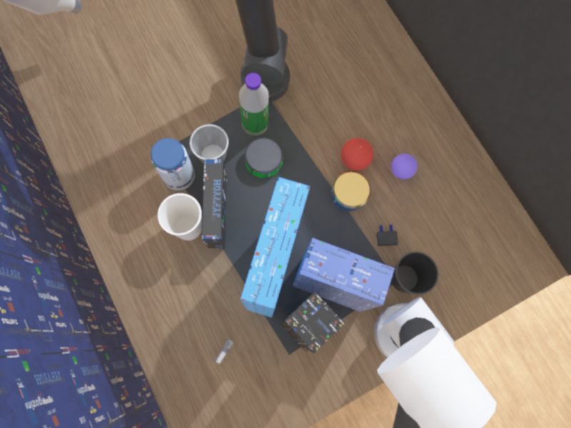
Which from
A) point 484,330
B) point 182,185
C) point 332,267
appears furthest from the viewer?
point 484,330

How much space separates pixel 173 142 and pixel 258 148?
0.20 m

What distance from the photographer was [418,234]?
3.468ft

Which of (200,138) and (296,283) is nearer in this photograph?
(296,283)

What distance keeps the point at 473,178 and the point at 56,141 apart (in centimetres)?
95.2

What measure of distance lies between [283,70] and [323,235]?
366 mm

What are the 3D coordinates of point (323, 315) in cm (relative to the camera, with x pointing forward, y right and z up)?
(79.6, 6.4, -17.0)

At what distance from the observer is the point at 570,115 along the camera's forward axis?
2.878 ft

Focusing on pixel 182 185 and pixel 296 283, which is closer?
pixel 296 283

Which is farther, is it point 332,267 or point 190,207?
point 190,207

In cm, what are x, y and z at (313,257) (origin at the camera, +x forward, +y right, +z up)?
(82.8, 4.9, -7.5)

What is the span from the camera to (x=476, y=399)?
515mm

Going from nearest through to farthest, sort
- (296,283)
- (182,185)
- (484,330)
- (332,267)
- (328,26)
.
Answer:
(332,267) < (296,283) < (182,185) < (328,26) < (484,330)

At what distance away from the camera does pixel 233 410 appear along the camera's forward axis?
949 mm

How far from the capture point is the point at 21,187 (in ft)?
3.61

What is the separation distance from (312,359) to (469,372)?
487mm

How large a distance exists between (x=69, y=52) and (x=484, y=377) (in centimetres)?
181.8

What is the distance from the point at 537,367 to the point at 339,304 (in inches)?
52.10

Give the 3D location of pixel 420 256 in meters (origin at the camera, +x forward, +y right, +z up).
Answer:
(0.967, 0.273, -0.086)

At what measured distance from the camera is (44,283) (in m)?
0.96

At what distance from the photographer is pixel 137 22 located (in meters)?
1.16

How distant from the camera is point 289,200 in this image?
0.76 metres

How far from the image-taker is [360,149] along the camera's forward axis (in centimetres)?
103.1
